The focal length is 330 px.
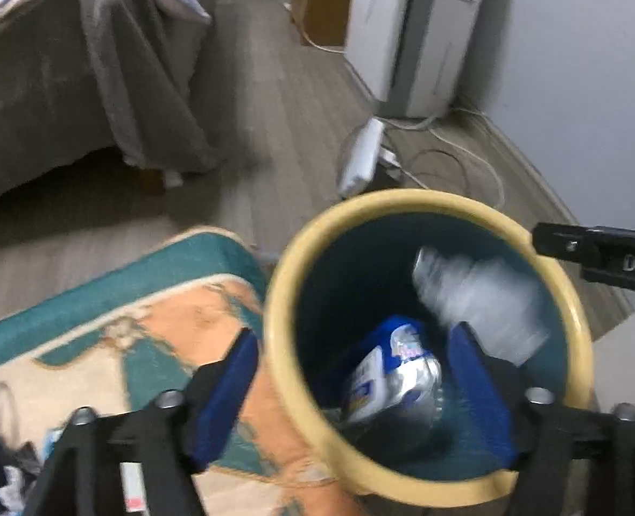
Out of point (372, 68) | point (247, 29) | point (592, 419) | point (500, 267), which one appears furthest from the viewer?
point (247, 29)

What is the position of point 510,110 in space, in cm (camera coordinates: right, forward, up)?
(48.1, 67.5, 37.6)

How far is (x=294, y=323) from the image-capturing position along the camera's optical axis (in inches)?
8.56

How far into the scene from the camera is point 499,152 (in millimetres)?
741

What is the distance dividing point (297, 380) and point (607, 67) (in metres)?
0.723

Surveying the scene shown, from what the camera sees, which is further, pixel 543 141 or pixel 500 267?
pixel 543 141

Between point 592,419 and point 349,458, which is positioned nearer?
point 592,419

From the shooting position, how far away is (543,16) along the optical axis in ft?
1.511

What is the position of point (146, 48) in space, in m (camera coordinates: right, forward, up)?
(-0.286, 0.399, 0.326)

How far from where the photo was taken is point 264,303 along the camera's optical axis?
10.87 inches

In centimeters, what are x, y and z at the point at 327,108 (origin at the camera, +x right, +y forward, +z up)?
(2.2, 87.1, 42.2)

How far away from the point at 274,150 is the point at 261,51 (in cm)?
73.2

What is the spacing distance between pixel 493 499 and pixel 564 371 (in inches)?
5.00

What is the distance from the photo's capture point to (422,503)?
0.139 metres

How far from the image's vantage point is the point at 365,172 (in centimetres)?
60.1

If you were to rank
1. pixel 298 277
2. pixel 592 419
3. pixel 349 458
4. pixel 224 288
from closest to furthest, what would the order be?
pixel 592 419 < pixel 349 458 < pixel 298 277 < pixel 224 288

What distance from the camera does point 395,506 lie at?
0.334m

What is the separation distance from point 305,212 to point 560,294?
476 mm

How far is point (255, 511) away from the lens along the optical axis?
15.6 centimetres

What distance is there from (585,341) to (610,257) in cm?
16.5

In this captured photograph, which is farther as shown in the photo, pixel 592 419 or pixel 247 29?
pixel 247 29

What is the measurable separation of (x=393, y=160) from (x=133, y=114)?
0.550 m

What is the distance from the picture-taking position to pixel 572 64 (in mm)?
444
